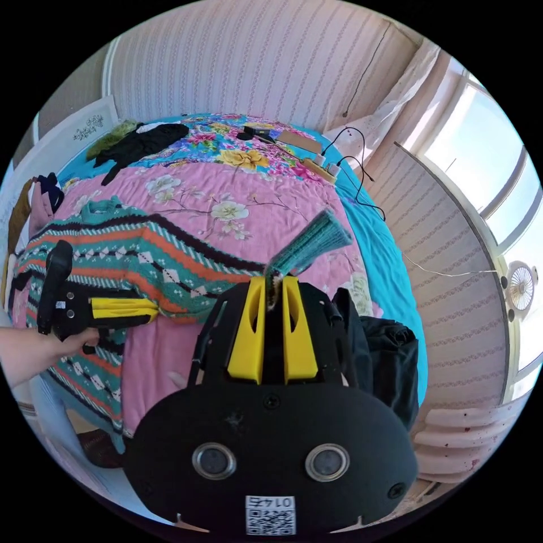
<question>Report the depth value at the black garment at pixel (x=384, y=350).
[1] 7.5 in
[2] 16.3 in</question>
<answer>1</answer>
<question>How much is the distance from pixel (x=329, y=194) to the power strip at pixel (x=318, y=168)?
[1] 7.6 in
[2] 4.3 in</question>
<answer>1</answer>
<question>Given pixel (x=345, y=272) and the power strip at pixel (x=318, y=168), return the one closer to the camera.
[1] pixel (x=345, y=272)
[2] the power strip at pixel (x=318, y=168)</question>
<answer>1</answer>
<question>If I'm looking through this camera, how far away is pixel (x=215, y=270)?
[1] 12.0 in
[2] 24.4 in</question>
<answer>1</answer>
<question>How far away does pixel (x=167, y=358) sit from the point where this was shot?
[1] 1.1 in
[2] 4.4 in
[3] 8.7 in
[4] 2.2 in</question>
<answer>3</answer>
